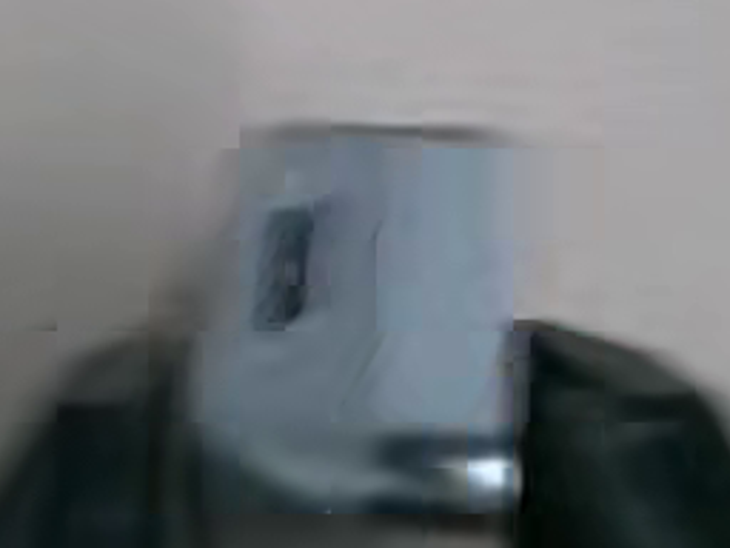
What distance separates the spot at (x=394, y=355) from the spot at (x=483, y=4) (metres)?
0.10
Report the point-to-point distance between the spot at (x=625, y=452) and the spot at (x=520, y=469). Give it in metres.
0.01
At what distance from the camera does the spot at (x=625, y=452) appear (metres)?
0.07
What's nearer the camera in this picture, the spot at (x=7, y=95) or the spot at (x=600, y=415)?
spot at (x=600, y=415)
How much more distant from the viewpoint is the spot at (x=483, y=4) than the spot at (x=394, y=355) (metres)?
0.08
